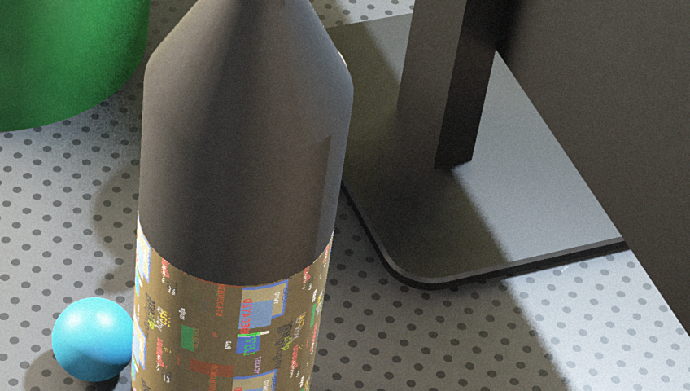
(1) Looking at this photo, what's the depth of the ball at (93,339) in mm? No need to be exact. Digits only.
Solution: 912
(2) Looking at this photo, what's the depth of the monitor at (506,163) in mm? No need to be exact. Digits only.
Solution: 1078
(3) Looking at this photo, what's the depth of the spot at pixel (36,169) in mm? No need to be exact. Digits only.
Solution: 1046
(4) Looking at this photo, what's the depth of the spot at pixel (282,141) in mm? No need to be exact. Digits only.
Solution: 737
